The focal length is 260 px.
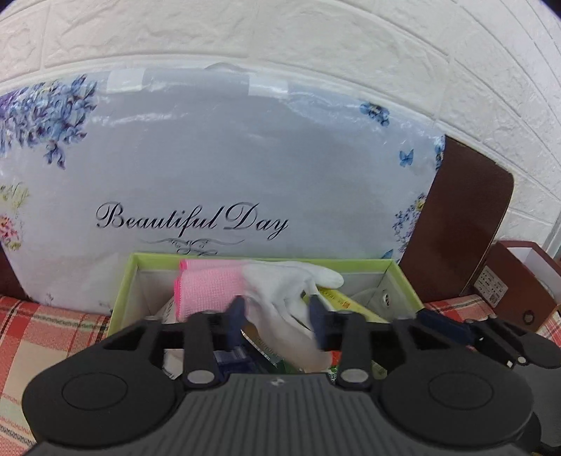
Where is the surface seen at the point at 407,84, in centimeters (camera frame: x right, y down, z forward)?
(12.7, -14.8, 19.8)

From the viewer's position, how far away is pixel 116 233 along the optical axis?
0.664ft

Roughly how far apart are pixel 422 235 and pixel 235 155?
9.26 inches

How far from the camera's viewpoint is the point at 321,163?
0.21 m

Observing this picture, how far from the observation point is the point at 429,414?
4.1 centimetres

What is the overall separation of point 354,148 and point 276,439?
0.21 meters

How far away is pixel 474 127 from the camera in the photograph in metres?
0.23

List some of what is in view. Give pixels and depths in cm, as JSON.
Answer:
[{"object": "floral panel", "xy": [224, 165], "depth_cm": 19.2}]

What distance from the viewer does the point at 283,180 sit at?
8.21 inches

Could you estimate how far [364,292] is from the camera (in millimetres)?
301

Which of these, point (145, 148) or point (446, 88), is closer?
point (145, 148)

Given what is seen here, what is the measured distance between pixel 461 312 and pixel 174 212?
0.44 meters

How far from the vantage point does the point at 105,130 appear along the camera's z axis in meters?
0.15

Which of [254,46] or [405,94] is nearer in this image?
[254,46]

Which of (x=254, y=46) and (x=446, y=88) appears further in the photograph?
(x=446, y=88)

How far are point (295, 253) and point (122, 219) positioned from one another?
0.541 feet

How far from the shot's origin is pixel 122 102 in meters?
0.15

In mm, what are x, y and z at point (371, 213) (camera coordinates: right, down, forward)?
(93, -24, 245)
